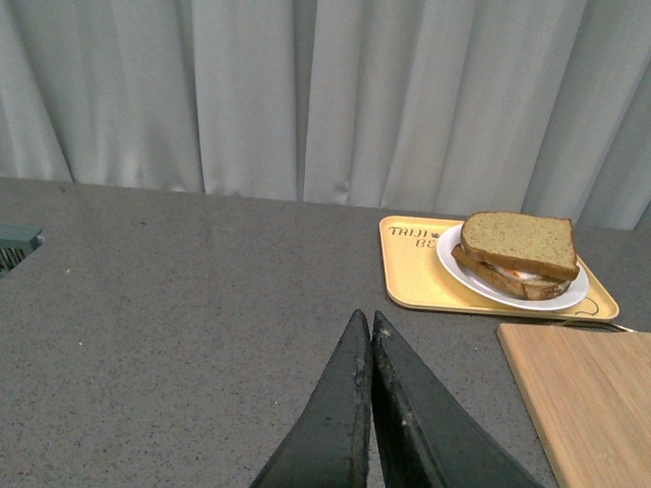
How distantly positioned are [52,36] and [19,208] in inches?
11.21

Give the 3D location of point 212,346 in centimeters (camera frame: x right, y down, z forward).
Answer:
(-12.5, 10.6, 44.9)

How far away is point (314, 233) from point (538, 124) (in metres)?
0.40

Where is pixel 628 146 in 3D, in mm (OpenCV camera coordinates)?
(511, -174, 678)

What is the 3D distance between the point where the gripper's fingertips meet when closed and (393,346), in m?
0.02

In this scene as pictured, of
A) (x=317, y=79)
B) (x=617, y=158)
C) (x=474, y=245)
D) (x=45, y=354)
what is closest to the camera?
(x=45, y=354)

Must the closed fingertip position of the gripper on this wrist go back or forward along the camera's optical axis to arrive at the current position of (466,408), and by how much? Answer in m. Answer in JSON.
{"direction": "forward", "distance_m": 0.299}

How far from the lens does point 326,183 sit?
28.70 inches

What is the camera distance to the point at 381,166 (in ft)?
2.33

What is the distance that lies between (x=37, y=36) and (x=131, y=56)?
6.47 inches

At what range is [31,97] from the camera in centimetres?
67.4

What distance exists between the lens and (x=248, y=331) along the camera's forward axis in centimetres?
47.2

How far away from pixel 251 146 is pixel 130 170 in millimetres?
248

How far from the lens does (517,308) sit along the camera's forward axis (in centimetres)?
52.4

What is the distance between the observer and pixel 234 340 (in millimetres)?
460

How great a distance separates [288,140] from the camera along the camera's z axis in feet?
2.27

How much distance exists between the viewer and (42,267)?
550 mm

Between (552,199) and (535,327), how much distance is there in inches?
13.71

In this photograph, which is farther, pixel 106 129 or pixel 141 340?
pixel 106 129

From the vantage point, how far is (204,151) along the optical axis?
0.72 m

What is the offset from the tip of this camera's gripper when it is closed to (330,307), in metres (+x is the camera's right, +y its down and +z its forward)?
(-0.004, 0.055, 0.416)

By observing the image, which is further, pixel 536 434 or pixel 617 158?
pixel 617 158

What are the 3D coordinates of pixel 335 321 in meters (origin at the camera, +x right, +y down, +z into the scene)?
(0.012, 0.087, 0.495)

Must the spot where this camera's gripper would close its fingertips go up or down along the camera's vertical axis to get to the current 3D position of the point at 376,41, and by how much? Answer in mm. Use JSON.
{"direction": "up", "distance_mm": 327}

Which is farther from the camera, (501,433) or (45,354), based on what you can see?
(45,354)

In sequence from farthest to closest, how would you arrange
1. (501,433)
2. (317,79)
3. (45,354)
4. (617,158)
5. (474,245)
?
(617,158)
(317,79)
(474,245)
(45,354)
(501,433)

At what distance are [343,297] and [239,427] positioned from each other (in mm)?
220
